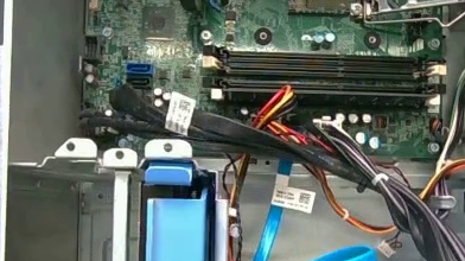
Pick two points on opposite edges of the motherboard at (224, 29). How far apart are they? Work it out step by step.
Physical span ≈ 24.2 cm
Opposite edges: (86, 29), (441, 29)
Span in pixels = 441 - 86 = 355 px
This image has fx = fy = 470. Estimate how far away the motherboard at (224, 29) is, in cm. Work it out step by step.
Distance = focal length × physical span / span in pixels = 470 × 24.2 / 355 = 32.0 cm
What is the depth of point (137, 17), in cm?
31.6
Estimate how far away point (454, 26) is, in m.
0.327
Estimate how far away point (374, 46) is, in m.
0.321
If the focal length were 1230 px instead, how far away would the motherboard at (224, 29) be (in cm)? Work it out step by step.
Distance = focal length × physical span / span in pixels = 1230 × 24.2 / 355 = 83.8 cm
